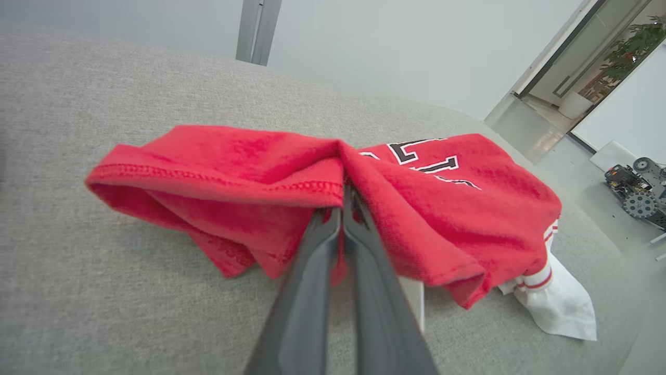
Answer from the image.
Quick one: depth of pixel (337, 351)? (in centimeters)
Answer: 13.4 centimeters
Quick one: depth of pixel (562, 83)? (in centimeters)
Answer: 347.0 centimeters
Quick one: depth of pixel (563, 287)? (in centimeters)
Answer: 19.6 centimeters
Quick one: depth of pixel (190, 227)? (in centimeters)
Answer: 12.5 centimeters
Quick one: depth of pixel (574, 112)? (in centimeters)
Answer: 351.4 centimeters
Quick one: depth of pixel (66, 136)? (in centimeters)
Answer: 15.3 centimeters
